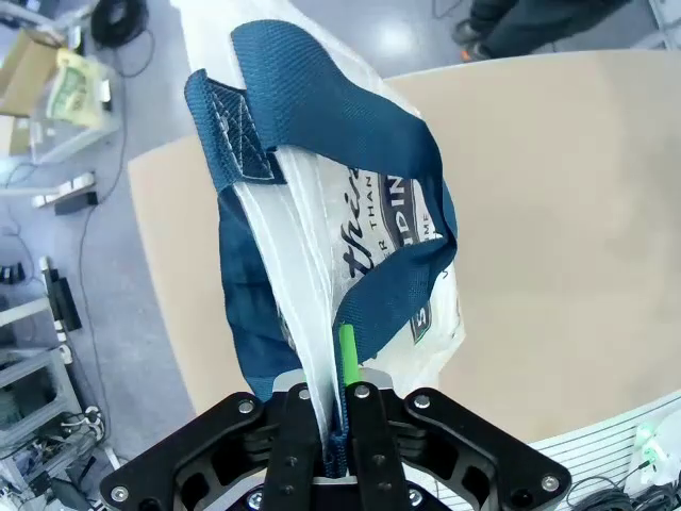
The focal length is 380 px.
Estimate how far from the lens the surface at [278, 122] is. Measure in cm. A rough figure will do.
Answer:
10 cm
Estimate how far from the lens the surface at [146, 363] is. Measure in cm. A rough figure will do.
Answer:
161 cm
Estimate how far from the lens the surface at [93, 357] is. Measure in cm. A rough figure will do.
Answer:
167 cm
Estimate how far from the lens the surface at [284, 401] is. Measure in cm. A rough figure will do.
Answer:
11 cm
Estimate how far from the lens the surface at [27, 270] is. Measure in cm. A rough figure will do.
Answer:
165 cm
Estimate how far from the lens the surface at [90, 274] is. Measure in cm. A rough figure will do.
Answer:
158 cm
